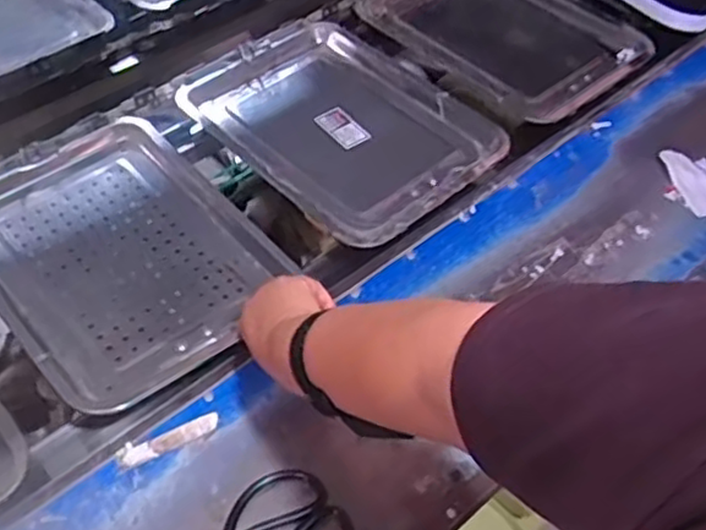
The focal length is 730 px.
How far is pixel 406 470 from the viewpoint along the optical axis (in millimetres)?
677

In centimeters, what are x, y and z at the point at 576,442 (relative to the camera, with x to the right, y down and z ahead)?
(8.0, 6.3, 26.6)

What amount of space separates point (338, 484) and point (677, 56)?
84.8 centimetres

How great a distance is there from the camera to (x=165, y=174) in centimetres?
85.9

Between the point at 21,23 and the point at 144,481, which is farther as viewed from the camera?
the point at 21,23

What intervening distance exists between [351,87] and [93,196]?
370 millimetres

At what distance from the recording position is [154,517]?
630mm

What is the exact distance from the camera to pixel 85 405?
2.077 ft

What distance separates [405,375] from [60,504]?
15.47 inches

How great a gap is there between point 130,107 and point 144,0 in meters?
0.26

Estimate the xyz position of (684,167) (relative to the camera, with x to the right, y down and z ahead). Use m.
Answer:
(0.431, -0.128, 0.972)

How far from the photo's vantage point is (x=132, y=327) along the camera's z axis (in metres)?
0.71

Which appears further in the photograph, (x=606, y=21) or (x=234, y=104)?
(x=606, y=21)

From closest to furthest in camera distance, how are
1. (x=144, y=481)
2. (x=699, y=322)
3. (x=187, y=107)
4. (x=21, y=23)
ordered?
(x=699, y=322)
(x=144, y=481)
(x=187, y=107)
(x=21, y=23)

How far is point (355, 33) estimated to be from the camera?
1055mm

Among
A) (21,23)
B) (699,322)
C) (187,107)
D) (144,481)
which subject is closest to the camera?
(699,322)

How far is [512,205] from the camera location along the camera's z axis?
0.90 metres

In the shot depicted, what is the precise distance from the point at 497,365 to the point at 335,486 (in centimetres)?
38.7

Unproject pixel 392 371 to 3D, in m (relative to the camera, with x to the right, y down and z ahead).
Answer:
(0.022, 0.060, 0.416)

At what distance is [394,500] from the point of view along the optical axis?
0.66 m

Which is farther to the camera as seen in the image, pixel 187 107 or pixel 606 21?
pixel 606 21

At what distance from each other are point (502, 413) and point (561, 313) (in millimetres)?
54

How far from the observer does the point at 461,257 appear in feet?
2.79
